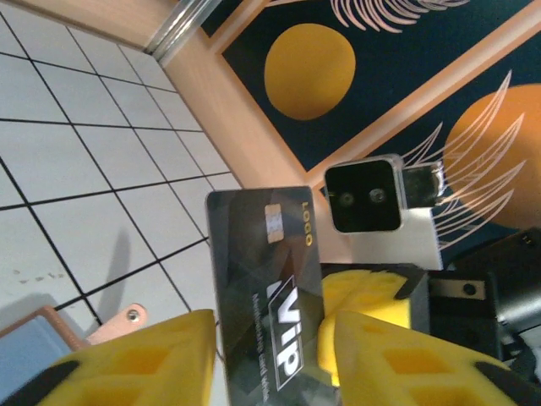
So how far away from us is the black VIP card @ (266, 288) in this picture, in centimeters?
Approx. 9.4 cm.
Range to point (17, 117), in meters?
Approx. 0.350 m.
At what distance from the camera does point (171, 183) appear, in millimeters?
Approx. 494 mm.
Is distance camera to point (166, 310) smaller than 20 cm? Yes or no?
No.
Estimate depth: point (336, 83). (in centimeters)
Approx. 62.5 cm.
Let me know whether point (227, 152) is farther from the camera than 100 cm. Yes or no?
No.
